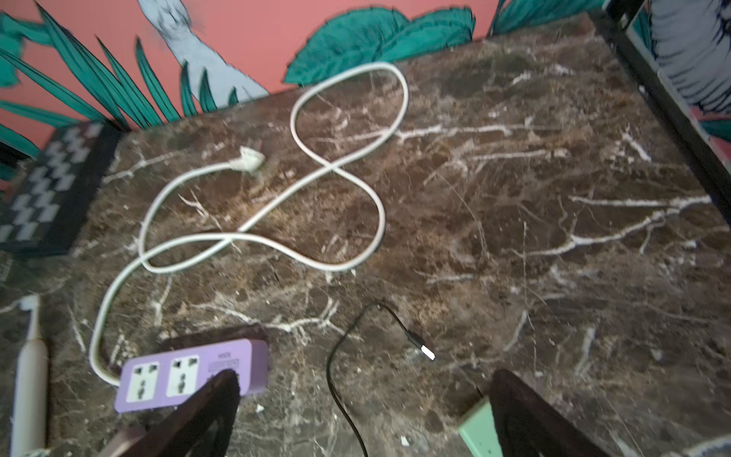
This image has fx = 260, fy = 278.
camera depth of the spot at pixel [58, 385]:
329 millimetres
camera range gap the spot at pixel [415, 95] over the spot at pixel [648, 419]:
183 millimetres
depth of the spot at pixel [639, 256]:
247 millimetres
